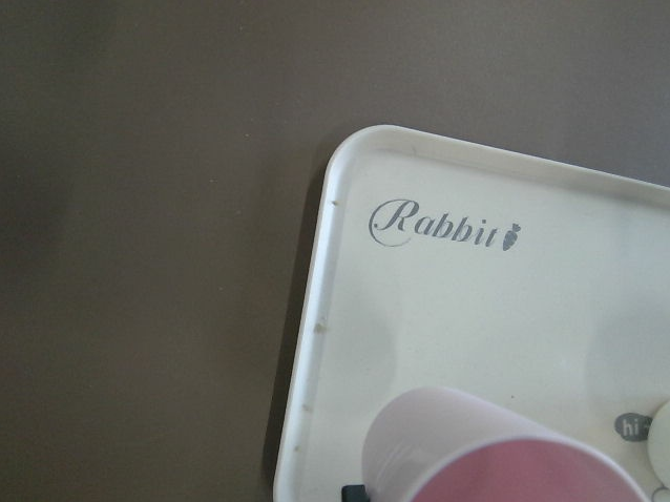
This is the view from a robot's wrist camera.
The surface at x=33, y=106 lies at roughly 24.1cm from the camera.
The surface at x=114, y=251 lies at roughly 24.2cm from the camera.
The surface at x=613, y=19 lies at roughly 30.7cm from the camera.
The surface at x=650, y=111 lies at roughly 30.5cm from the camera.
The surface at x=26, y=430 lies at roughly 22.7cm from the camera.
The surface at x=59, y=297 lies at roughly 23.5cm from the camera.
